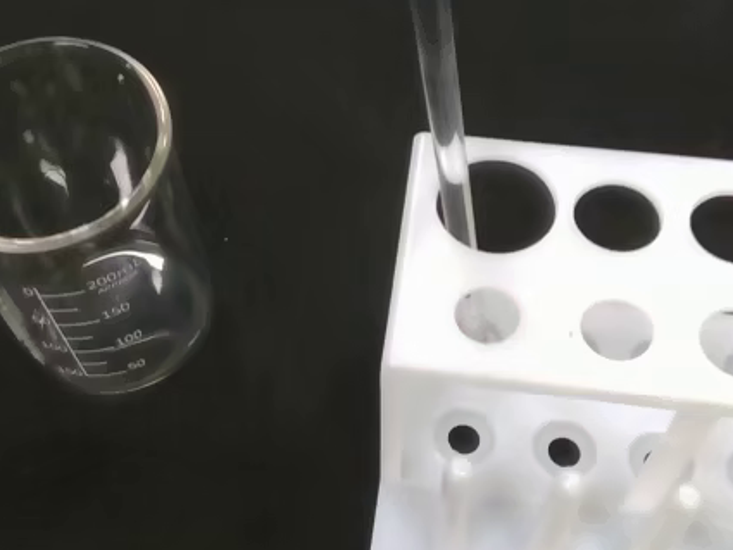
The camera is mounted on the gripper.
Find the depth of the spot at pixel x=75, y=49. Round it.
About 29 cm.

Estimate the camera's range to the spot at pixel x=576, y=245. Round it.
About 26 cm.

Please tell me whether the spot at pixel x=432, y=431 or the spot at pixel x=651, y=288 is farther from the camera.
The spot at pixel x=432, y=431.

